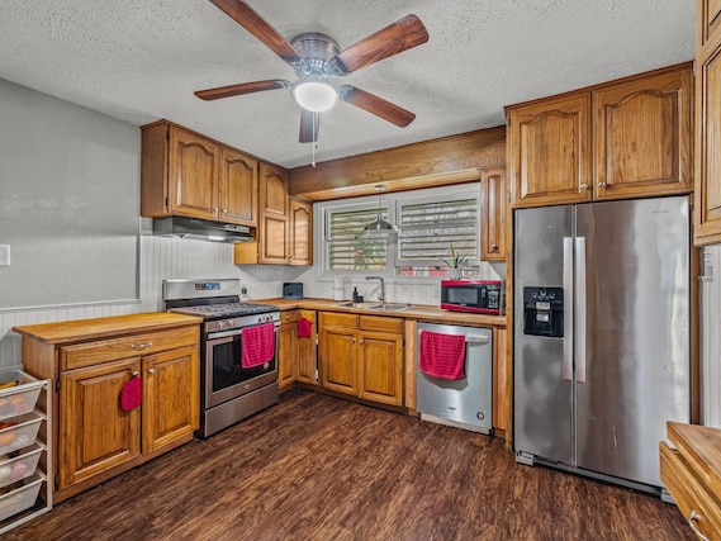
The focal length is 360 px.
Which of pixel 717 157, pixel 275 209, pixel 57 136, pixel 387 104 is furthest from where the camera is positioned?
pixel 275 209

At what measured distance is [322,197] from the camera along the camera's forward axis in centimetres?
421

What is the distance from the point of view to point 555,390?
236 centimetres

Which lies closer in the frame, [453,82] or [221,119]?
[453,82]

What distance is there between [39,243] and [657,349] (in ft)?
12.7

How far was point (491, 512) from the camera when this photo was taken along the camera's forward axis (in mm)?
1965

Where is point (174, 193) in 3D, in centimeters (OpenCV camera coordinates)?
(-149, -62, 288)

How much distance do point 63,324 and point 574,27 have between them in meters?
3.38

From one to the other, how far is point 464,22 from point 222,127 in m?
2.02

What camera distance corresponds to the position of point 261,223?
375 cm

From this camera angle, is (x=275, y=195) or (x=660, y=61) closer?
(x=660, y=61)

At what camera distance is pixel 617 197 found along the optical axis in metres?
2.22

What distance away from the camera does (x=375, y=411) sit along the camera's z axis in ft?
10.9

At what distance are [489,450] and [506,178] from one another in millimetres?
1968

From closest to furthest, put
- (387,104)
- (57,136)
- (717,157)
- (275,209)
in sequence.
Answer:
(717,157) → (387,104) → (57,136) → (275,209)

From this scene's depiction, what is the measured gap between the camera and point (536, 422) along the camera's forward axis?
243 centimetres

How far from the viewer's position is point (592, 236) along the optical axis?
2.26 metres

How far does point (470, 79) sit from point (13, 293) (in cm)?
312

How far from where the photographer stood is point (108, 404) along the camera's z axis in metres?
2.18

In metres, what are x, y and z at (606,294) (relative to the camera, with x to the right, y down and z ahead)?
(1.48, 0.15, 2.22)

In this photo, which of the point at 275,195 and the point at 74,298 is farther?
the point at 275,195

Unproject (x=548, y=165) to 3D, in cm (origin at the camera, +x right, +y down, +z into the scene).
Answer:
(124, -69, 242)

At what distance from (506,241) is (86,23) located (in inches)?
105
